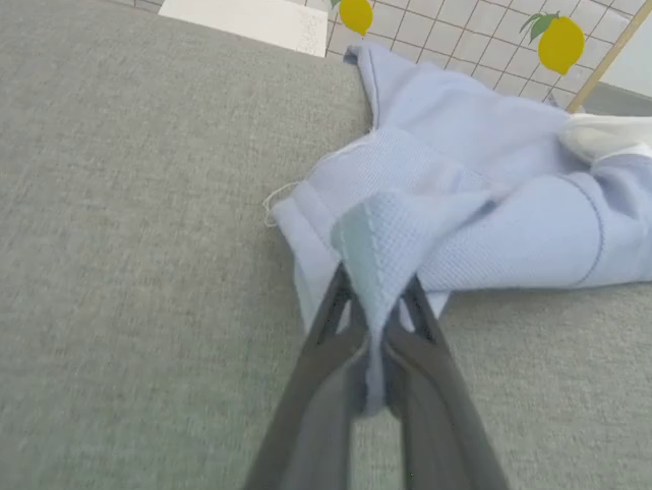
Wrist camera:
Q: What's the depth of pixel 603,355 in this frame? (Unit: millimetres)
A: 186
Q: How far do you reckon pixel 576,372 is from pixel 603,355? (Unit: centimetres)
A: 1.8
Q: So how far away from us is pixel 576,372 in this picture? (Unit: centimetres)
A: 17.8
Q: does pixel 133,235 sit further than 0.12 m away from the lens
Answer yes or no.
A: yes
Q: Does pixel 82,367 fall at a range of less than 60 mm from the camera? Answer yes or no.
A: no
